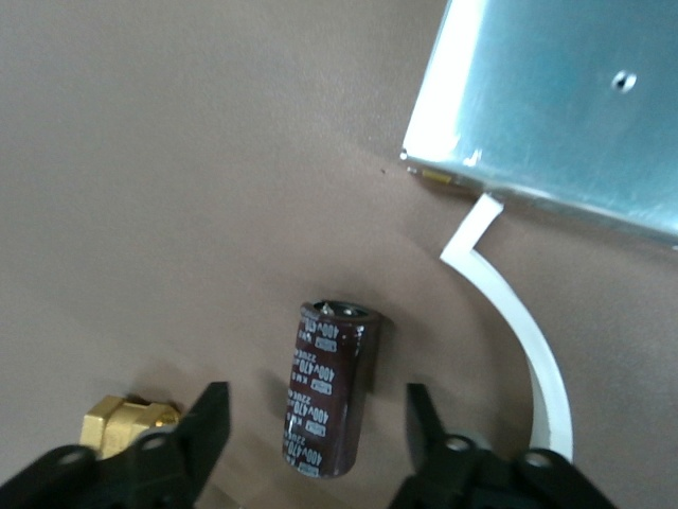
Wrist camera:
<question>In the camera's view, should the gripper head left or right to get from the dark brown electrolytic capacitor to the white curved strip?</question>
<answer>Right.</answer>
<question>Turn this photo upside down. Is the gripper then to the left or right of the white curved strip?</question>
<answer>Right.</answer>
